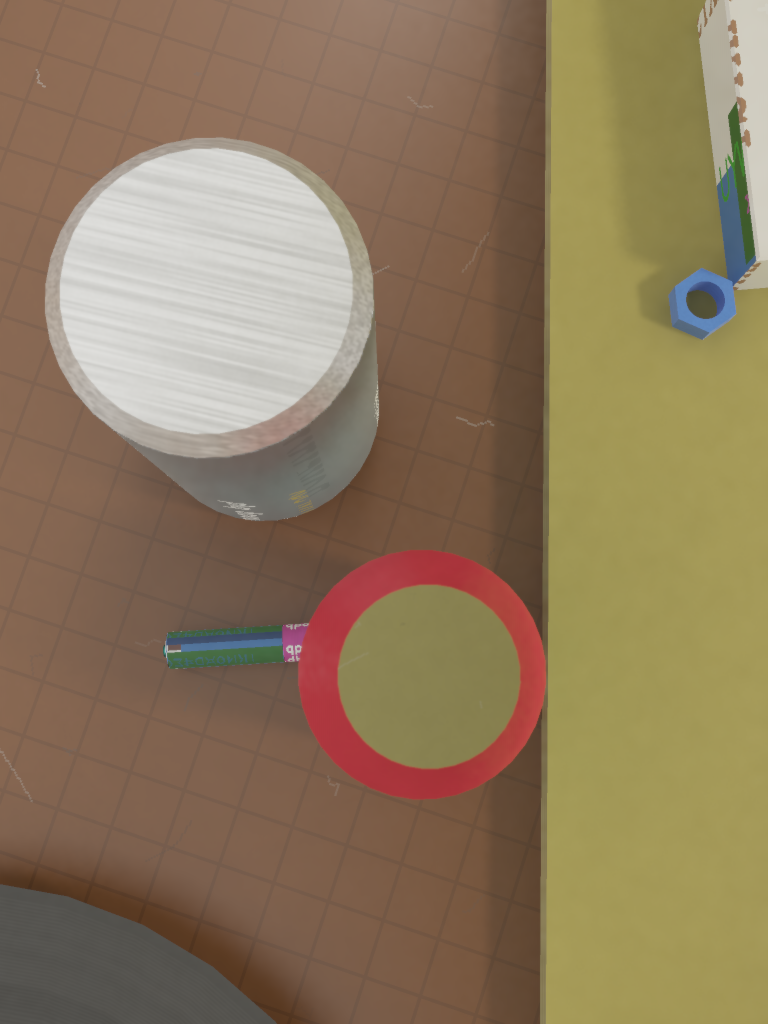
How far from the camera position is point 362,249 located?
25.4cm

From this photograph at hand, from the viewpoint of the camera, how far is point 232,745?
360mm

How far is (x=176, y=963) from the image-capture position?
332 millimetres

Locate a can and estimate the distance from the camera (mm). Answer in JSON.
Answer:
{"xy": [222, 323], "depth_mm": 250}

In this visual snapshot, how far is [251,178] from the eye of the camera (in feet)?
0.830

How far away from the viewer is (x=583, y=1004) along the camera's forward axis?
33.8 cm

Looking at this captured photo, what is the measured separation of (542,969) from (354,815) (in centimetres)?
6.6

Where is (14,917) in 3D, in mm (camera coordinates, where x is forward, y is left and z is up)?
(336, 98, -107)

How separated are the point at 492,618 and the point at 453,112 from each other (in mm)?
221

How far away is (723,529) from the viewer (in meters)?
0.353

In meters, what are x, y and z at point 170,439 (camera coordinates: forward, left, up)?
(0.248, 0.042, 0.014)

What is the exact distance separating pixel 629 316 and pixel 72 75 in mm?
182

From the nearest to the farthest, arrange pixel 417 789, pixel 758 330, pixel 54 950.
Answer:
pixel 417 789 < pixel 54 950 < pixel 758 330

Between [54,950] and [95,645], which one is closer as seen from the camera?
[54,950]

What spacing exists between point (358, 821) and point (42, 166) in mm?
215

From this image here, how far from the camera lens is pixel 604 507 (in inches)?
13.93

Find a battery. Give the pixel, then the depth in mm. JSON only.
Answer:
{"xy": [234, 646], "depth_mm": 353}

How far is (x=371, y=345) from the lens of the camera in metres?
0.268

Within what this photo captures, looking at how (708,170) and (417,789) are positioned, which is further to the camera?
(708,170)
